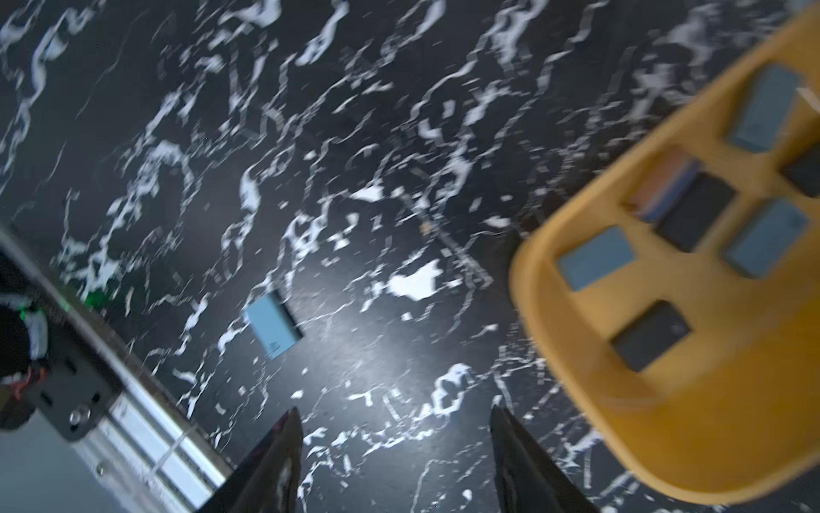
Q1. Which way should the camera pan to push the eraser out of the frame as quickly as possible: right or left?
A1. right

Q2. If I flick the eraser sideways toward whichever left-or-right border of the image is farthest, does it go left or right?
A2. right

